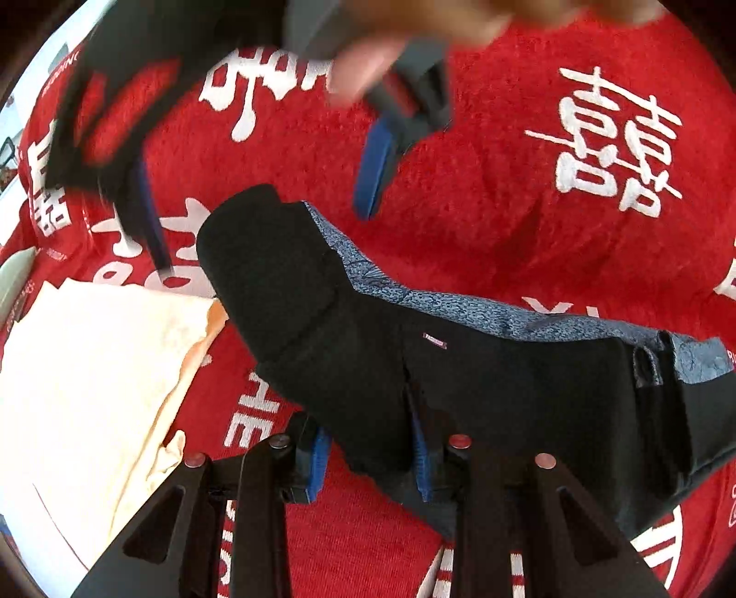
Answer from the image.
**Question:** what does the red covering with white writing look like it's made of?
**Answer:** soft, fuzzy fabric

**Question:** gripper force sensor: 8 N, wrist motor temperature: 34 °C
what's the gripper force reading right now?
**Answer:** 8 N

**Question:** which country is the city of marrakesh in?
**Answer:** marrakesh is in morocco.

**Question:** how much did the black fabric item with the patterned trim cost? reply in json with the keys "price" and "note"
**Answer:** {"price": null, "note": "can't tell the price from the photo"}

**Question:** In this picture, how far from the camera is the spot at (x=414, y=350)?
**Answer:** 0.214 meters

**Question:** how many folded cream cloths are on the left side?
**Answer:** just one

